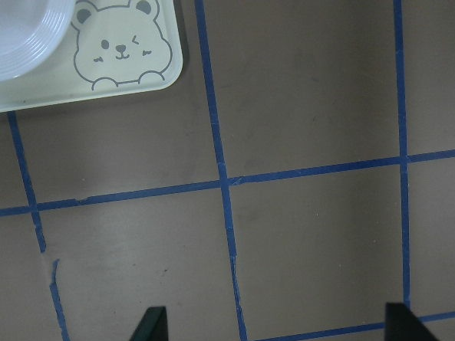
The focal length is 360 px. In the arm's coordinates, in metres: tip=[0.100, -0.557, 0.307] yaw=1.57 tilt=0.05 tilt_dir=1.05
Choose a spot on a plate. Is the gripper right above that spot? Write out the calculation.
Plate: at (33, 26)
Where the gripper would land: (245, 195)
Error right in the picture ~ -0.235 m
Error up in the picture ~ 0.206 m
Picture right, in the arm's axes = (cos(yaw), sin(yaw)) = (cos(1.57), sin(1.57)) = (0.001, 1.000)
Picture up, in the arm's axes = (-sin(yaw), cos(yaw)) = (-1.000, 0.001)
Move = error right * picture right + error up * picture up = -0.235 * (0.001, 1.000) + 0.206 * (-1.000, 0.001) = (-0.206, -0.235) m
Target = tip + move = (0.100, -0.557) + (-0.206, -0.235) = (-0.106, -0.792) m
Distance to move = sqrt((-0.206)**2 + (-0.235)**2) = 0.313 m
Lined up (within 0.02 m)? 0.313 >= 0.02, so no
